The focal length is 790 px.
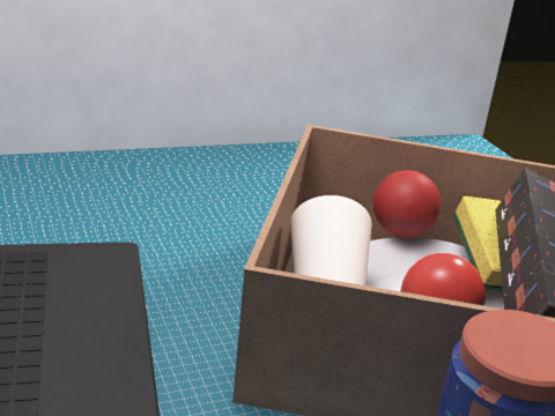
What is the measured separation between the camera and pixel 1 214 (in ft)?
2.725

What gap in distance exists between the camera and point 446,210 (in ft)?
2.690

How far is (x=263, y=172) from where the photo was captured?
987 millimetres

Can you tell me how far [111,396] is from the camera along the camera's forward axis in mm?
580

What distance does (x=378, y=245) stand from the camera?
0.759 m

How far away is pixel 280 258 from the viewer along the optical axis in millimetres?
714

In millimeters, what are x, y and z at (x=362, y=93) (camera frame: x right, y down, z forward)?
(119, -160, 1092)

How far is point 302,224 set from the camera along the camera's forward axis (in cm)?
66.2

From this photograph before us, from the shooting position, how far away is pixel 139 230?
827 millimetres

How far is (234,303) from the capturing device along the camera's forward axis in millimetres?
723
